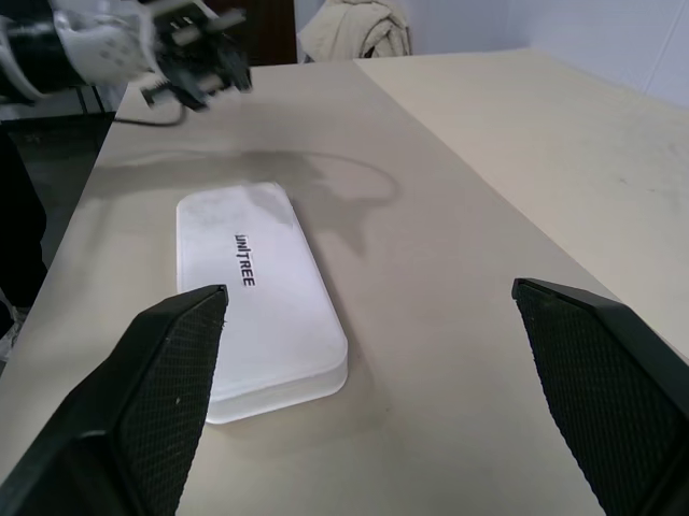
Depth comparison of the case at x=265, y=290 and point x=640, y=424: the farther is the case at x=265, y=290.
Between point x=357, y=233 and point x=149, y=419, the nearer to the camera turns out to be point x=149, y=419.
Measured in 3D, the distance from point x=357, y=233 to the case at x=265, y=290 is 4.4 inches.
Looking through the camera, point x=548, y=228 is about 14.1 inches away.
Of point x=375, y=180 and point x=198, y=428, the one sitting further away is point x=375, y=180.
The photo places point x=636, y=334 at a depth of 2.7 inches.
